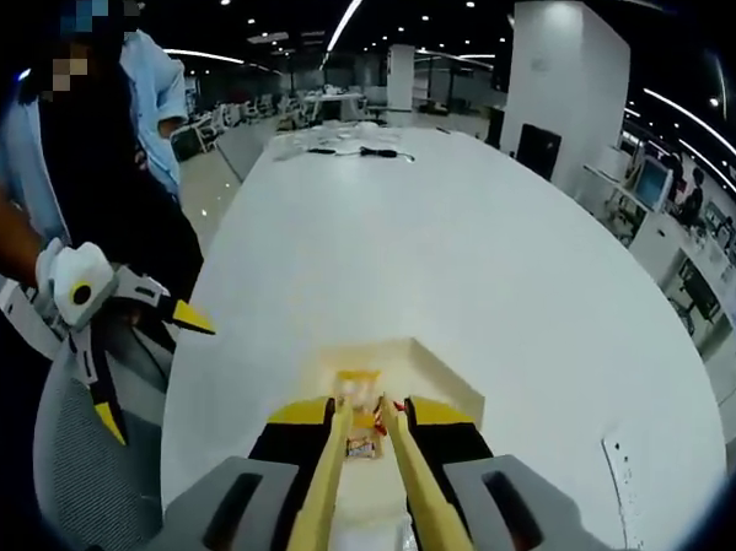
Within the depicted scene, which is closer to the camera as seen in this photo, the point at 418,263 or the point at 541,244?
the point at 418,263

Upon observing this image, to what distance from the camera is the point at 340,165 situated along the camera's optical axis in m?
0.833

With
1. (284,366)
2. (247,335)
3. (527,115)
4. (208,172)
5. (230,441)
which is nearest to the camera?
(230,441)

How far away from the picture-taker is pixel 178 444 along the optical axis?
0.675ft

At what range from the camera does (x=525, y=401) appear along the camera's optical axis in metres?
0.259

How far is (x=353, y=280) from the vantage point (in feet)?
1.376

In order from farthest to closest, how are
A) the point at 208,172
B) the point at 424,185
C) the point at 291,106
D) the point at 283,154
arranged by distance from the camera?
the point at 291,106 → the point at 208,172 → the point at 283,154 → the point at 424,185

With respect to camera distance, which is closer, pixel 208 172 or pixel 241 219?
pixel 241 219

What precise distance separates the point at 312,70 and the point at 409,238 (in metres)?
6.138

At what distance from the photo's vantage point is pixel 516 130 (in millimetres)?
2256

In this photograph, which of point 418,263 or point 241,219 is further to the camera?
point 241,219

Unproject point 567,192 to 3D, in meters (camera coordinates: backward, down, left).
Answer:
(-1.948, -0.865, -1.988)

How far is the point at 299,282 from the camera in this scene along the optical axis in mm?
415

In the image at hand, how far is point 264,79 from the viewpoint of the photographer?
4326 millimetres

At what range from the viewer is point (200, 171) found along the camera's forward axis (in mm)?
3460

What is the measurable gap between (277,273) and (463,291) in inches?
12.43

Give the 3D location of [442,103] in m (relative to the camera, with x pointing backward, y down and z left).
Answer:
(-4.701, -3.854, -1.641)

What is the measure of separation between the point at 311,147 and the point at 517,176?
0.849 m

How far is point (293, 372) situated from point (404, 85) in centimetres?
615.0

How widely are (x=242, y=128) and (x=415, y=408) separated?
4.102 feet

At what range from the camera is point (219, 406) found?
255mm

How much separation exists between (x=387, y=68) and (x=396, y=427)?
6329 millimetres

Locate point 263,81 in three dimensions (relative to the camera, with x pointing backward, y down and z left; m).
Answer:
(-4.362, -4.467, 2.392)
